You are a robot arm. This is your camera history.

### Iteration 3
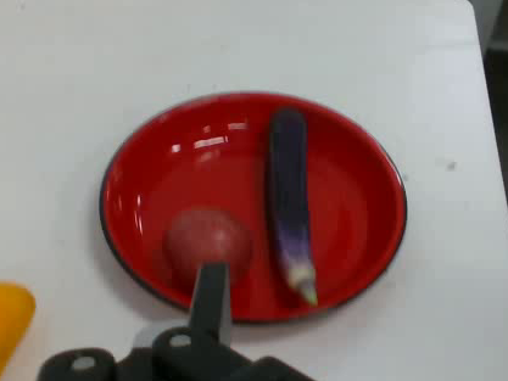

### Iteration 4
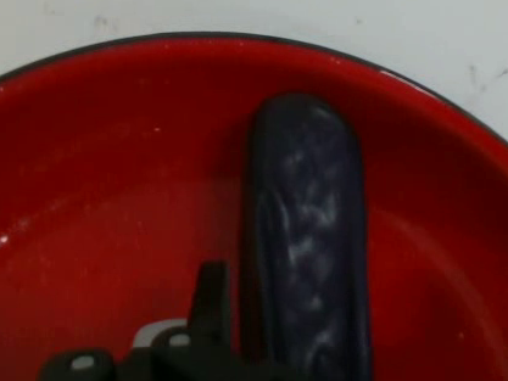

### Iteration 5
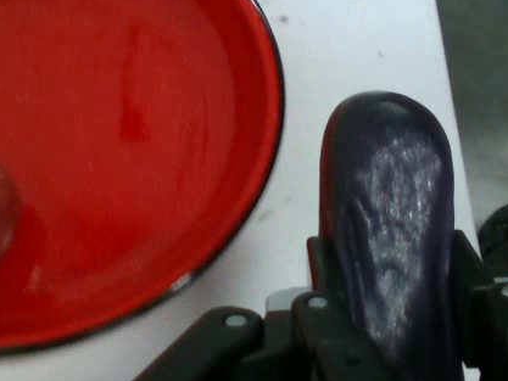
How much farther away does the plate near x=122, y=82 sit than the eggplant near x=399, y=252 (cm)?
around 20.9 centimetres
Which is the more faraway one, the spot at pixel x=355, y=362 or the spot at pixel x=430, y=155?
the spot at pixel x=430, y=155
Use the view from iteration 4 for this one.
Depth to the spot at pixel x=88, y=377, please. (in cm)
around 12.4 centimetres
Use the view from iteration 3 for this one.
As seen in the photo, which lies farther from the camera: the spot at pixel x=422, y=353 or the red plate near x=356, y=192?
the red plate near x=356, y=192
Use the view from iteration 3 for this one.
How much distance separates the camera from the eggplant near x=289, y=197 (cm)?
around 57.8 centimetres
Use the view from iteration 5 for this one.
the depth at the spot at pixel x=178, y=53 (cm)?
around 38.7 centimetres
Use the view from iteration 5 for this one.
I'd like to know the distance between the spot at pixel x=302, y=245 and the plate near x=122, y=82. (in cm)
around 12.7 centimetres
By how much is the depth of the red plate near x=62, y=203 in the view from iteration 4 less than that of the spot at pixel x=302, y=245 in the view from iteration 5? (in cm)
13.0 centimetres
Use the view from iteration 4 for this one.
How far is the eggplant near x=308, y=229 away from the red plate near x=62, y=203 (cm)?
around 8.4 centimetres
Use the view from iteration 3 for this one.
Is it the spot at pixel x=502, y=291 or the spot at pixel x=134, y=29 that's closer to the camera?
the spot at pixel x=502, y=291
